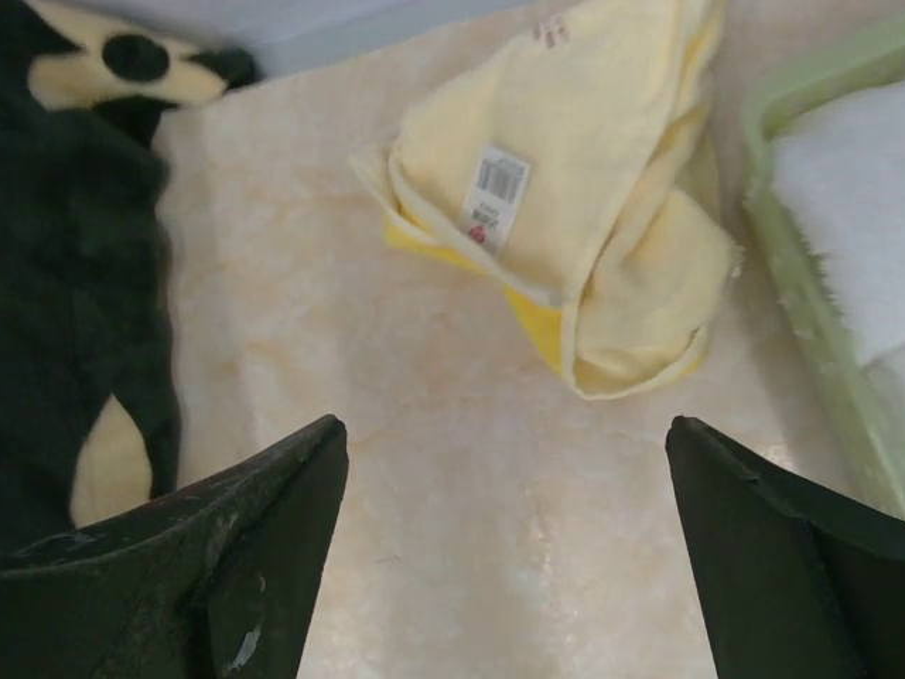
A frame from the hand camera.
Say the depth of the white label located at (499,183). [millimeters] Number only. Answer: 271
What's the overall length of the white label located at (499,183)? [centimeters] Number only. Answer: 4.2
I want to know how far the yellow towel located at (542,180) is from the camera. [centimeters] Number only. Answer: 26.5
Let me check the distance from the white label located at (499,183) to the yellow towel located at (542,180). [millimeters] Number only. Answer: 20
